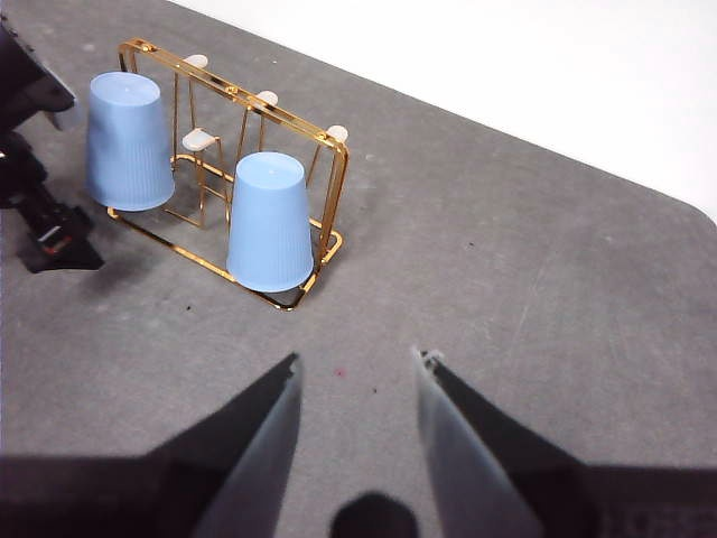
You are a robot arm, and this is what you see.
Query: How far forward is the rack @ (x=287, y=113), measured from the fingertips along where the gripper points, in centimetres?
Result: 32.4 cm
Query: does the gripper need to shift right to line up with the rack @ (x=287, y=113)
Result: no
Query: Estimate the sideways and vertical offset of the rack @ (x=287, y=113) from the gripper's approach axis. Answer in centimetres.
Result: left by 6.6 cm, up by 3.9 cm
